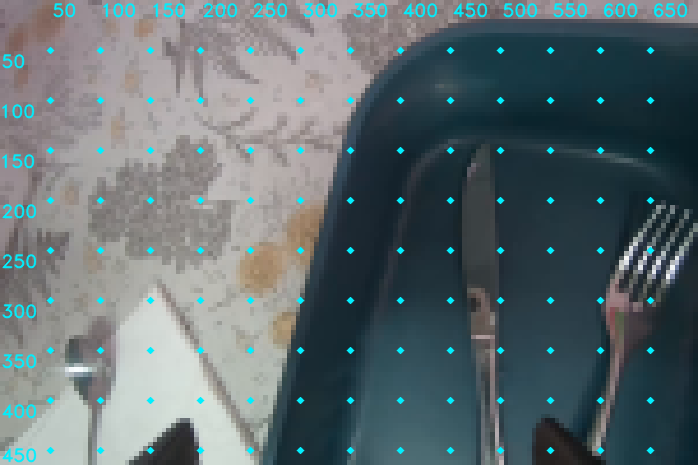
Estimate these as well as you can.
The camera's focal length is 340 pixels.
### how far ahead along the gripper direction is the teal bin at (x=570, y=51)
roughly 0.078 m

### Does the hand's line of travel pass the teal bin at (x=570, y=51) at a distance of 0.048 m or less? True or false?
false

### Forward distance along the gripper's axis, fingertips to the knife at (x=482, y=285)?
roughly 0.086 m

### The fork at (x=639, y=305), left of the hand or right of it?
right

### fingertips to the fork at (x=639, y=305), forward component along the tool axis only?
roughly 0.063 m

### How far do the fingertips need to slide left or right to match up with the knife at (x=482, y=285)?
right 0.061 m

